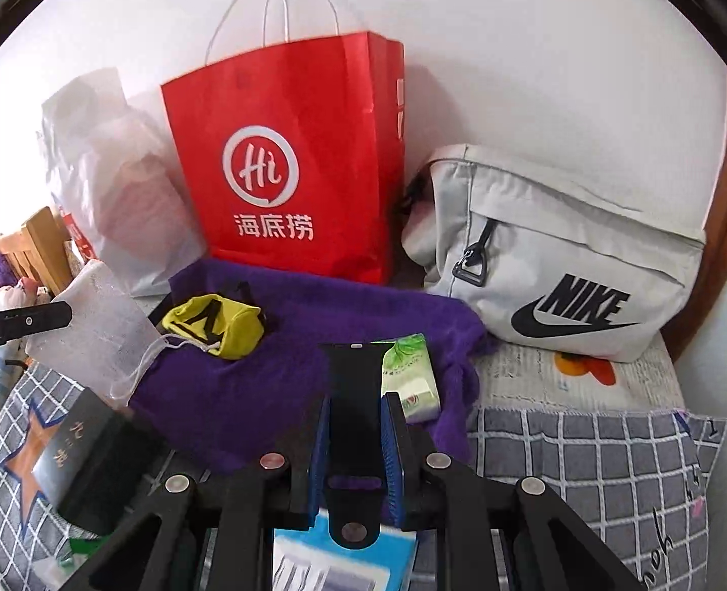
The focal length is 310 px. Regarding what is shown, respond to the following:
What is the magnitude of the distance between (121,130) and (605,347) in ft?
1.895

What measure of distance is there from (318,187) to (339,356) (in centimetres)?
18.9

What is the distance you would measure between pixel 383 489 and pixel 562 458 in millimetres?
201

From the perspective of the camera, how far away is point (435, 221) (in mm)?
279

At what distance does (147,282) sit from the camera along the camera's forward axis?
0.339m

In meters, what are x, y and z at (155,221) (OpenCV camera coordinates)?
(-0.255, -0.098, 0.316)

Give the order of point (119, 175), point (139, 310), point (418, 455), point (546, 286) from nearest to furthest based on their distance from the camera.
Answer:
1. point (418, 455)
2. point (139, 310)
3. point (546, 286)
4. point (119, 175)

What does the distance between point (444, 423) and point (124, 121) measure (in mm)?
447

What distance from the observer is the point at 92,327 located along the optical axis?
0.161 m

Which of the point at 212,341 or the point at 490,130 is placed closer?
the point at 212,341

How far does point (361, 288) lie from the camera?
309 mm

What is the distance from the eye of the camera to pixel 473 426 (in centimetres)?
22.7

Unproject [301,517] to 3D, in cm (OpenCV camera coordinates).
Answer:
(-1.4, 5.0, 5.6)

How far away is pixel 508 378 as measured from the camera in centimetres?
26.1

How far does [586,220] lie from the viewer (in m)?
0.214

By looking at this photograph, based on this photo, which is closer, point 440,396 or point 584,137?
point 440,396

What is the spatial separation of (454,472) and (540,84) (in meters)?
0.376

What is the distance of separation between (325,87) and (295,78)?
0.090ft

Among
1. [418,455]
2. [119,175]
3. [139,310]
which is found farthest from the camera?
[119,175]

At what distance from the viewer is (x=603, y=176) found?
281 mm

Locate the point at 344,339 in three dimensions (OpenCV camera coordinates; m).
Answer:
(-0.019, 0.042, 0.296)

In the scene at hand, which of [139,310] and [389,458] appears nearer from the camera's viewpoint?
[389,458]

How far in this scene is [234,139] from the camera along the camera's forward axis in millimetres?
251
